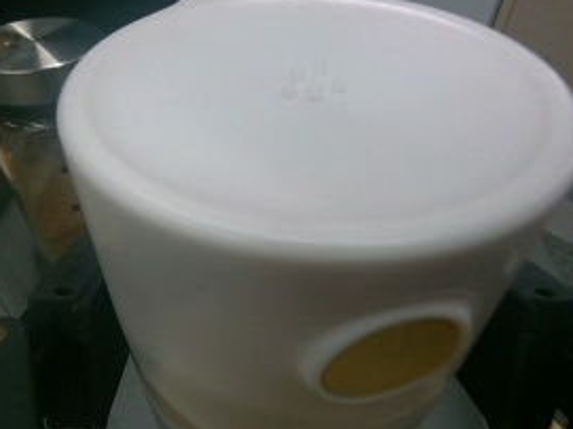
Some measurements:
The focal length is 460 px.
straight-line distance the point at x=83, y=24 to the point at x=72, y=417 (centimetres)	17.4
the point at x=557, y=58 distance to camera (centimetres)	133.6
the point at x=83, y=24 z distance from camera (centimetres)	18.9
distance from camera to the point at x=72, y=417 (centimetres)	7.0
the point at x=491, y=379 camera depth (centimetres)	7.9
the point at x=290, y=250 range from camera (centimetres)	4.0
